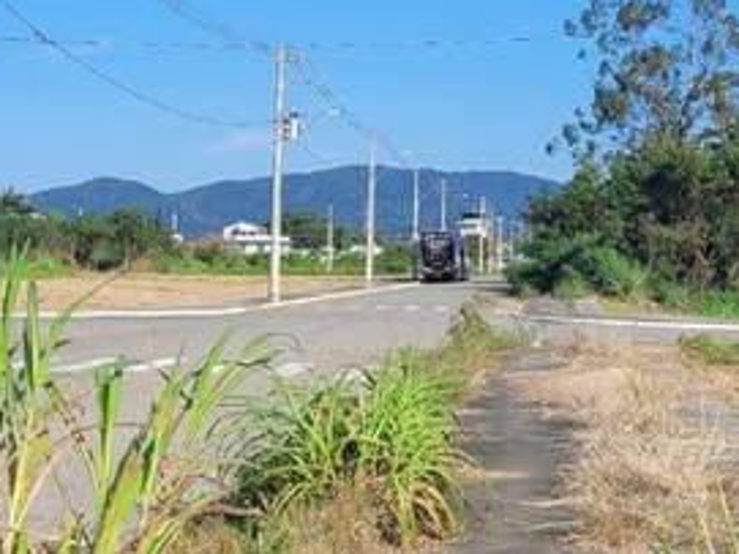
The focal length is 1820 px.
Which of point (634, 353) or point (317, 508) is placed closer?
point (317, 508)

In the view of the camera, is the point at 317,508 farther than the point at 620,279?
No

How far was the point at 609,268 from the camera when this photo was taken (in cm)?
6009

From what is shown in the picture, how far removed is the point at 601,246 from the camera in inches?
2420

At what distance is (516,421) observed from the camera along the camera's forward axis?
1676 centimetres

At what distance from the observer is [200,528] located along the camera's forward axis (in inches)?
345

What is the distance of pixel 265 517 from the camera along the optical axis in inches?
350

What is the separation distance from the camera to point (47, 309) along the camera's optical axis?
43.6 metres

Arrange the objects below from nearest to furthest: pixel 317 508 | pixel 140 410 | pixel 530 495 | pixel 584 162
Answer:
1. pixel 317 508
2. pixel 530 495
3. pixel 140 410
4. pixel 584 162

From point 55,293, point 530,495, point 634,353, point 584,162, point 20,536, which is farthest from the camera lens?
point 584,162

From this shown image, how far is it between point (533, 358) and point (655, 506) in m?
16.3

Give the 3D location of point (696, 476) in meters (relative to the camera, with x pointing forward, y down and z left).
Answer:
(8.97, 0.97, -1.59)

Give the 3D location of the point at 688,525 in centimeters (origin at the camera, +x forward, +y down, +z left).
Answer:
(943, 127, -163)

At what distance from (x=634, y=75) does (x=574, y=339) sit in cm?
4542

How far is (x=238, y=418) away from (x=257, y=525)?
1.82ft

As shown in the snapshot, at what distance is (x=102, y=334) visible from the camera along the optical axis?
112ft

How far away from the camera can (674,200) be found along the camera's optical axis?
58985mm

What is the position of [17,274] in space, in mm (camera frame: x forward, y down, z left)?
(5044, -7, 979)

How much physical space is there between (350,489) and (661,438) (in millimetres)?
3060

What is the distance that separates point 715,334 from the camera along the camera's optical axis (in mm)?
38692

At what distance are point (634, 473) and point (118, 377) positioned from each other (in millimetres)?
6016

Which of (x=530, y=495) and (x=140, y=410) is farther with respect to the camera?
(x=140, y=410)

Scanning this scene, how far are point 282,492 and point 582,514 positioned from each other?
1671 mm
